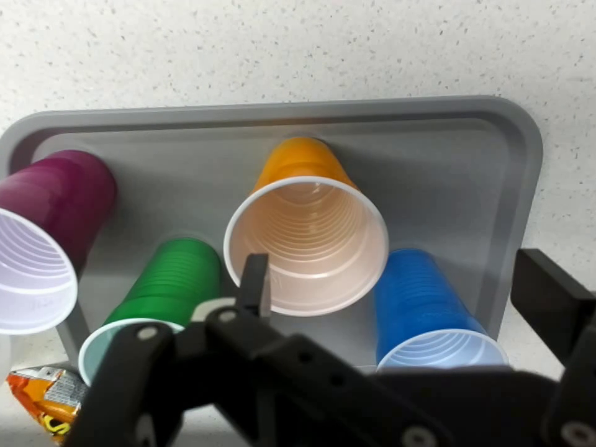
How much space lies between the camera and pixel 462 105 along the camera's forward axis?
0.327 m

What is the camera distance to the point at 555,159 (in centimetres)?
36.1

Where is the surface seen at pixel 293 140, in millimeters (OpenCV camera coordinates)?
(-3, -63, 342)

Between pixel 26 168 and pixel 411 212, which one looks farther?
pixel 411 212

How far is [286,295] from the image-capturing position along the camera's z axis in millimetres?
285

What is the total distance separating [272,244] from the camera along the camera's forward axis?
0.312 meters

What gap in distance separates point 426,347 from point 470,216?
0.383ft

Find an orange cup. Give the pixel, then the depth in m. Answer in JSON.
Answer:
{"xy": [307, 242], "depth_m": 0.328}

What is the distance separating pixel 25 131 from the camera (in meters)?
0.325

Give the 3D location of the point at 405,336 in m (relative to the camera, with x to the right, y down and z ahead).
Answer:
(0.071, 0.074, 0.298)

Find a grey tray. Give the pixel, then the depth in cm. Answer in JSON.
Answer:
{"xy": [457, 155], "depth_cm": 35.5}

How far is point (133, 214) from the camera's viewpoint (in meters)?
0.378

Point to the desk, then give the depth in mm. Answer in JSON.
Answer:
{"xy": [303, 50], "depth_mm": 315}

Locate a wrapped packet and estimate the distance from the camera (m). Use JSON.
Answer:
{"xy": [50, 398], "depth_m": 0.423}

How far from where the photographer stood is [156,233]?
0.387 metres

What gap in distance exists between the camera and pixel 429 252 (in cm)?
40.3

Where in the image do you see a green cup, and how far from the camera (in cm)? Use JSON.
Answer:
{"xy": [172, 281], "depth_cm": 32.6}

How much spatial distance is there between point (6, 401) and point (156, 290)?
31.8 centimetres

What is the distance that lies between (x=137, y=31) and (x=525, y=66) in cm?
27.4

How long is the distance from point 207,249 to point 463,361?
0.225 meters

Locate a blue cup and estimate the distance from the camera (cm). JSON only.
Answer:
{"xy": [423, 297], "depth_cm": 32.9}

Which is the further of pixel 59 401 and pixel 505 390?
pixel 59 401
